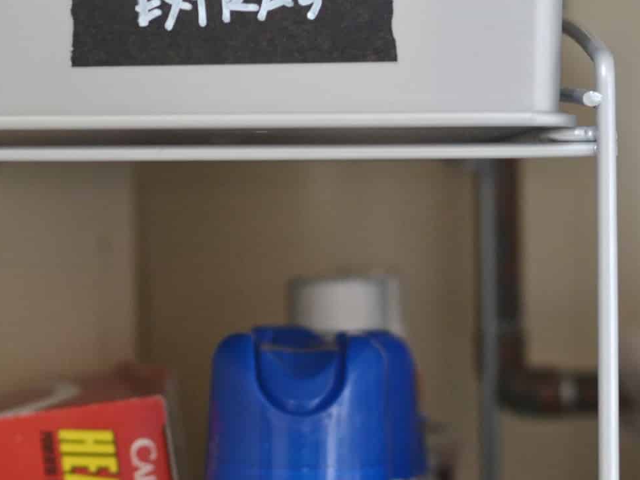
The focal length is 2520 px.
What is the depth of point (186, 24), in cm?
81.2
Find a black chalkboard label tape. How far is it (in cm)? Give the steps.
Pixel: (233, 6)
Opposite edges: (74, 6), (391, 6)
Span in pixels = 391 − 74 = 317 px
Actual span ≈ 10.2 cm
Distance = focal length × actual span / span in pixels = 2520 × 10.2 / 317 = 81.1 cm
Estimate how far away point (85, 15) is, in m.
0.812
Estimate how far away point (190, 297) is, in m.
1.102
